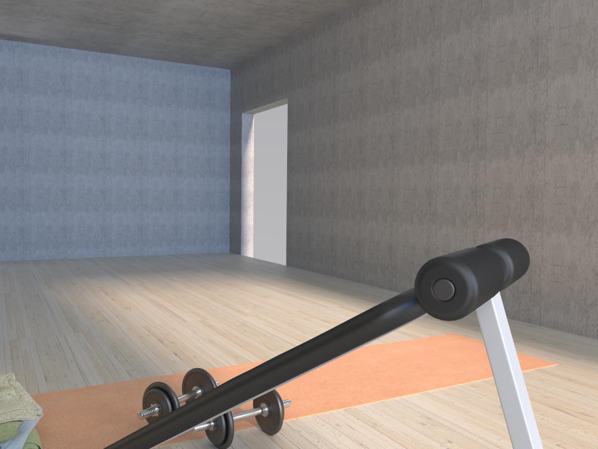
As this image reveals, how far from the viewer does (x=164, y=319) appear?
3.76 metres

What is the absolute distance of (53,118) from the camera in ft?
23.8

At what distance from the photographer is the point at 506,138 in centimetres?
388

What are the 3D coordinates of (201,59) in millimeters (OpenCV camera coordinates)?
(-1378, -2316, 7814)

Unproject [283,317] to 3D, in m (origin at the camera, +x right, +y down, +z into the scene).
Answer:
(-0.11, 0.64, 3.86)

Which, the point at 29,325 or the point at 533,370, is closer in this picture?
the point at 533,370

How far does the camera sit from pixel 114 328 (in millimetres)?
3480

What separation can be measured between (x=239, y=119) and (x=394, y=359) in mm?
5846

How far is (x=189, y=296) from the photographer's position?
464 centimetres

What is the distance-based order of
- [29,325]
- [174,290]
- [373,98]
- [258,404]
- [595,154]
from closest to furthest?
[258,404]
[595,154]
[29,325]
[174,290]
[373,98]

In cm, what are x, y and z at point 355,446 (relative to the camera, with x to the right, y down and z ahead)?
(19, 74, 184)

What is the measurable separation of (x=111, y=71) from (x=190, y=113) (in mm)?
1210

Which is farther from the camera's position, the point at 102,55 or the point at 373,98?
the point at 102,55

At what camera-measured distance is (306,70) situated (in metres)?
6.36

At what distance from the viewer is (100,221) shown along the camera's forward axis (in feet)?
24.9

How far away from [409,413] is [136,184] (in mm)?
6412

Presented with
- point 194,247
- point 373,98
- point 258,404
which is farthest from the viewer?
point 194,247

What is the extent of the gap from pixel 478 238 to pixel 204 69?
17.9ft

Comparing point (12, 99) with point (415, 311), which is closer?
point (415, 311)

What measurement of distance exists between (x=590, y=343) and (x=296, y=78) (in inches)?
176

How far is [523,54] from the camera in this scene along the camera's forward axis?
12.3ft

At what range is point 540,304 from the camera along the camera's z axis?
144 inches

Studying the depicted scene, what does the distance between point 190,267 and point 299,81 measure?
253 cm
